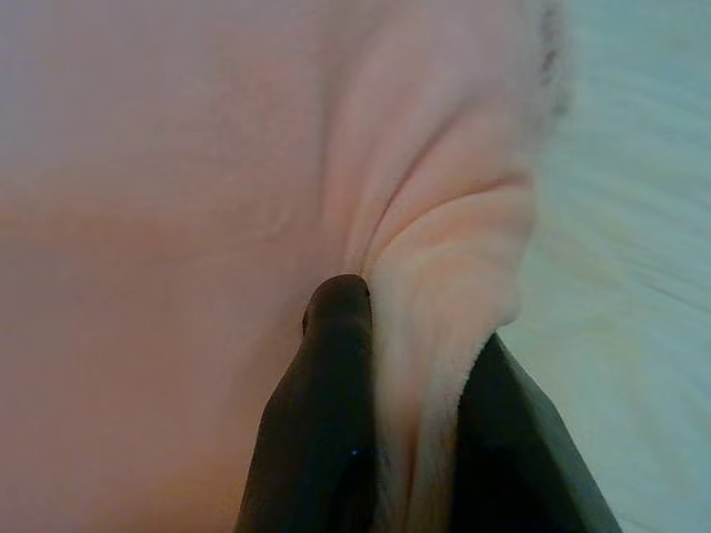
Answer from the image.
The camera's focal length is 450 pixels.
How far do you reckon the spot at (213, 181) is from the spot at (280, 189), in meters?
0.014 m.
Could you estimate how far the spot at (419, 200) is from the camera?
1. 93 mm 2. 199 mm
1
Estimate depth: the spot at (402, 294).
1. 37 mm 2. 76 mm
2
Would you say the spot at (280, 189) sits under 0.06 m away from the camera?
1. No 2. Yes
1
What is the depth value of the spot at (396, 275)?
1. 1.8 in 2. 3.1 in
2
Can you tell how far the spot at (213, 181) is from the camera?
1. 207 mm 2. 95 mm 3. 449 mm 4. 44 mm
2
